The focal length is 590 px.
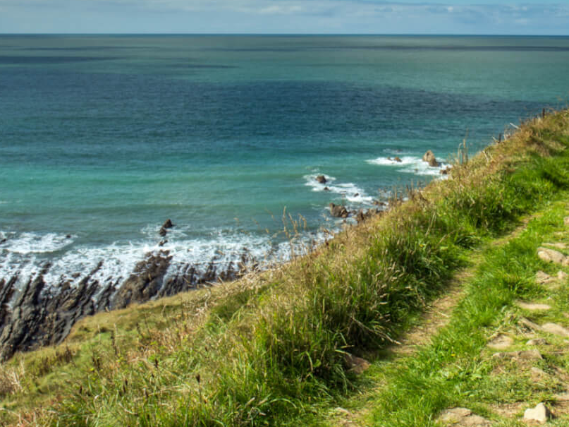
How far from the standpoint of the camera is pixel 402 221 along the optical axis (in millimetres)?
9487

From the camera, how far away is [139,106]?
7742cm

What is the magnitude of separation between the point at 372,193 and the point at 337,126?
26858mm

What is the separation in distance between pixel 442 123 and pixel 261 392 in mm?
59168

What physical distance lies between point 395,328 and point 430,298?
42.4 inches

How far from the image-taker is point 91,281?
2520cm

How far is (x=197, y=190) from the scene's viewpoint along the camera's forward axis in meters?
38.3

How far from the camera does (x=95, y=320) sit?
20426 millimetres

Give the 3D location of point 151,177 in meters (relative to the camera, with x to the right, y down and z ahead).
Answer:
(-9.30, -2.58, 42.39)

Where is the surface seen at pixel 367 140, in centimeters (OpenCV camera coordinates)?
(767, -674, 5340)

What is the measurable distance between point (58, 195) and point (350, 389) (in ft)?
117

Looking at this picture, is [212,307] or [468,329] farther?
[212,307]

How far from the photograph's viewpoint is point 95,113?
72.1 meters

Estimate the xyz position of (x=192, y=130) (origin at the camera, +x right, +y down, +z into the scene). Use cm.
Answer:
(-920, -849, 6044)

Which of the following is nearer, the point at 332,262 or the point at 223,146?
the point at 332,262

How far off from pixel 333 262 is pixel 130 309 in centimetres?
1446

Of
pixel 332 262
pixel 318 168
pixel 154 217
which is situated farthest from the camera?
pixel 318 168

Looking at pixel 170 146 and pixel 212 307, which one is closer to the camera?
pixel 212 307

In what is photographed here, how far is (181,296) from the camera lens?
20.4m

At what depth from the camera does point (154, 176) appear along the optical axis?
42.6 meters

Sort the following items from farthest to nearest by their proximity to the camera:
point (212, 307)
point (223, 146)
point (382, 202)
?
point (223, 146), point (382, 202), point (212, 307)

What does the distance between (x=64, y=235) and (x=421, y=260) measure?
84.9ft

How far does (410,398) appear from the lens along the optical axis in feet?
17.9
